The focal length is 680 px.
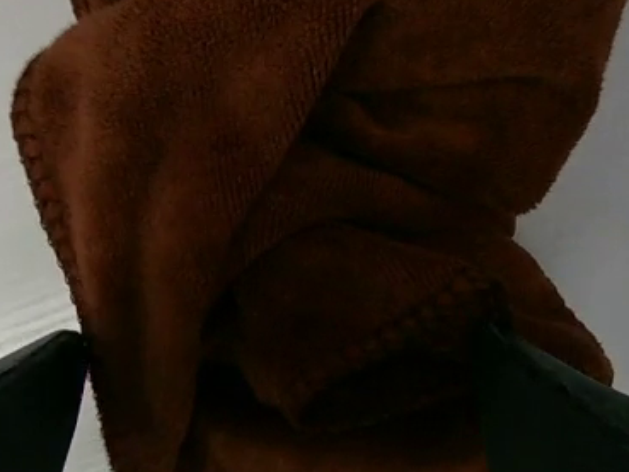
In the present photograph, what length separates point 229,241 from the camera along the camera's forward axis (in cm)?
12.6

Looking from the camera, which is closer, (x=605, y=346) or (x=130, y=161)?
(x=130, y=161)

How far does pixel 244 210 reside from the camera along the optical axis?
12.5 cm

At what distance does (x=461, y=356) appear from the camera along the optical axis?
14.0 centimetres

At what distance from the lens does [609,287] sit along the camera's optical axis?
7.99 inches

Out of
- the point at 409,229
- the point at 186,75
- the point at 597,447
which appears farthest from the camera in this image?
the point at 409,229

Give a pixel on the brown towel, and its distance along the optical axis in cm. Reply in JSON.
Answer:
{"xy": [311, 167], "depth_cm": 13.2}

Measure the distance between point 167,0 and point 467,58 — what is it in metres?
0.06

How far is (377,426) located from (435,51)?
7.8 cm

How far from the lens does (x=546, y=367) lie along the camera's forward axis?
0.11m

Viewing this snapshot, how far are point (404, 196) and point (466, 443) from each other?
2.15 inches

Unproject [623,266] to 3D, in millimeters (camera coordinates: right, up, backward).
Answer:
(92, -9, -202)

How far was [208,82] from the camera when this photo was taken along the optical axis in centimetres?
12.0

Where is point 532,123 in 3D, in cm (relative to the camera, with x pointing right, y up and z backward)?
(4.6, 2.4, -14.3)

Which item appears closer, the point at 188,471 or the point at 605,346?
the point at 188,471

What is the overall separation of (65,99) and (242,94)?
3.4 centimetres

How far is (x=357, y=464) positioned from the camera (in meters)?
0.14

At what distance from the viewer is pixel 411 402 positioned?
0.459 feet
